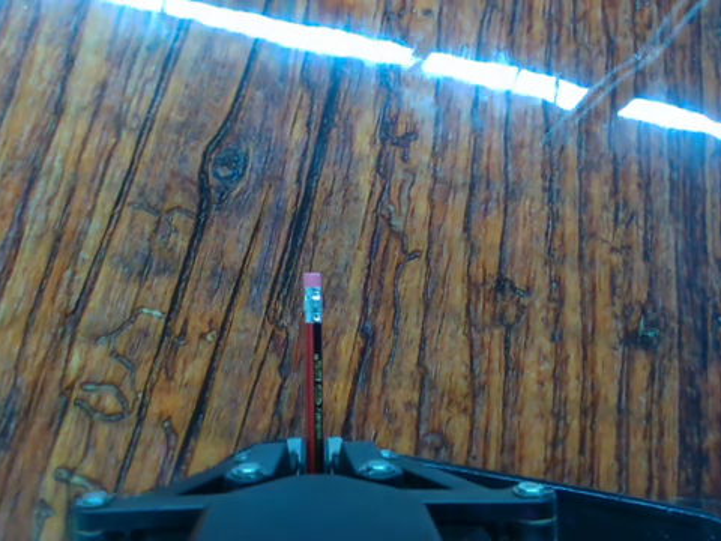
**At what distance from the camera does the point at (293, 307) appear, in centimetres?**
36.0 cm

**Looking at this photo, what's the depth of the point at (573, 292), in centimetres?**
38.8 cm

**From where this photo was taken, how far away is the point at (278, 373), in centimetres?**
34.9 cm

